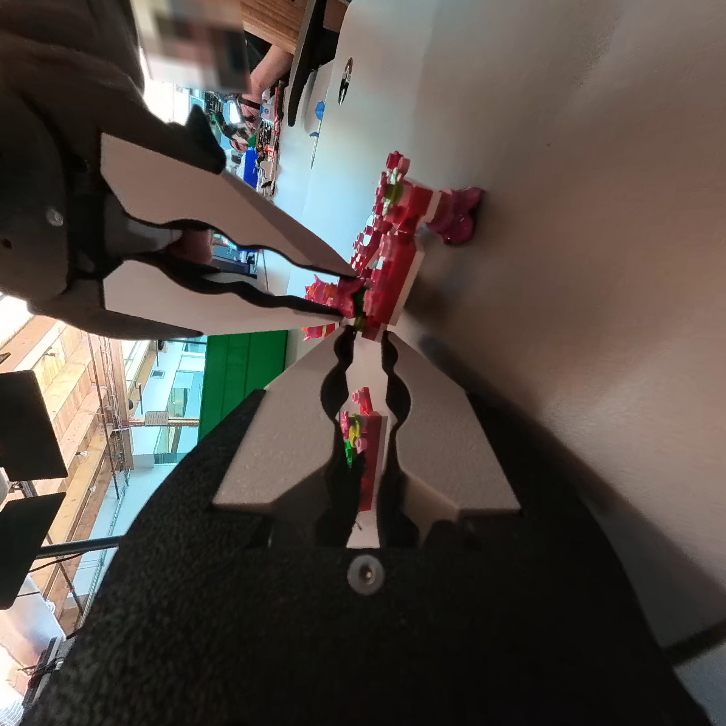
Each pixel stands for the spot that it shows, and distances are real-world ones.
Operator: What's the length of the vector from the spot at pixel 34,12 to the spot at pixel 468,171?
Robot: 8.2in.
Operator: Which is the far one, the spot at pixel 106,664 or the spot at pixel 479,184?
Robot: The spot at pixel 479,184.
Operator: I'd like the distance from the camera to the spot at pixel 468,171.
Robot: 4.8in.
Operator: Tell me the distance between the spot at pixel 61,95 and the spot at pixel 479,184.
Robot: 5.8in.
Operator: I want the one farther from the camera, the spot at pixel 34,12 or the spot at pixel 573,230.
Robot: The spot at pixel 34,12.
Operator: Report the point-to-point distance between the spot at pixel 106,664 and the spot at pixel 573,230.
Robot: 5.0in.
